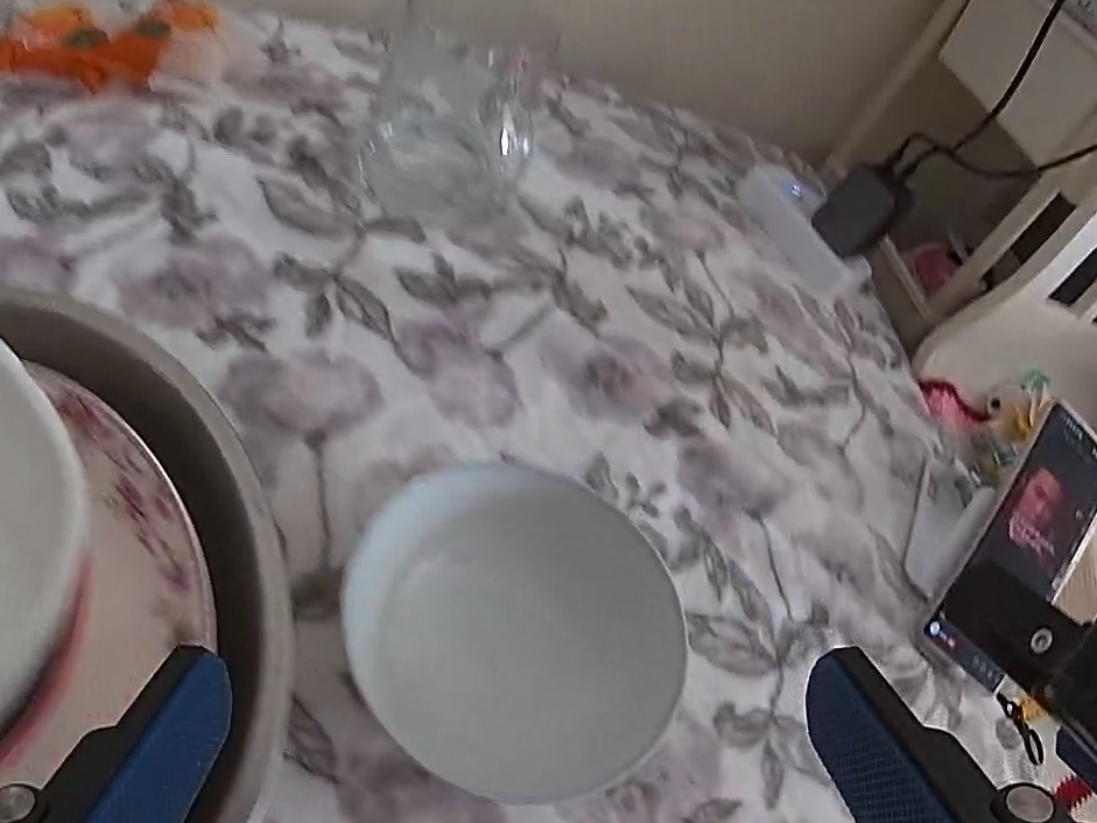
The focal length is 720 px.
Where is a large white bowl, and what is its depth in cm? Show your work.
Location: (513, 626)
Edge pixels: (387, 505), (642, 760)
Apparent size = √((642 - 387)² + (760 - 505)²) = 361 px
Physical size ≈ 11.4 cm
Distance from the camera = focal length · physical size / apparent size = 720 · 11.4 / 361 = 22.7 cm
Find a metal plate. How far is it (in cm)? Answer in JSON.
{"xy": [65, 337], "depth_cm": 20.6}
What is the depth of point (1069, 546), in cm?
31.8
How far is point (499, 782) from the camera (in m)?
0.195
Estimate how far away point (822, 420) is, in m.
0.398
